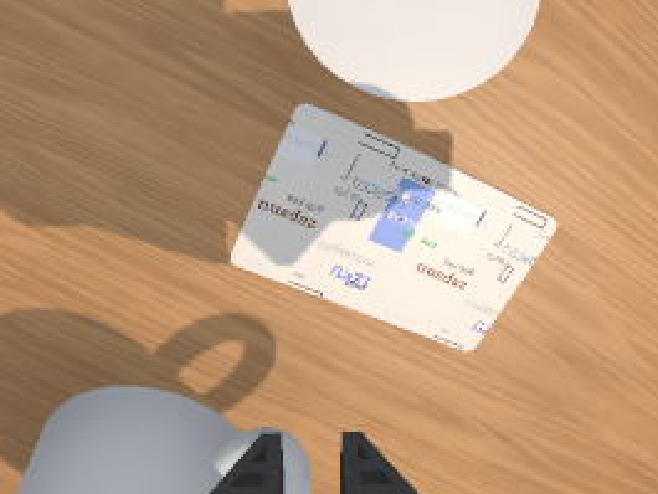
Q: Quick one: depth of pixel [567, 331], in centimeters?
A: 20.5cm
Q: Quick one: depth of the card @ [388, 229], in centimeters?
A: 18.5cm
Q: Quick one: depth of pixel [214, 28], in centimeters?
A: 15.6cm
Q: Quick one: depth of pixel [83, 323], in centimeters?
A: 19.8cm
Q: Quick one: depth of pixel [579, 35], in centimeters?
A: 15.9cm
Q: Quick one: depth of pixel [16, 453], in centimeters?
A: 22.6cm
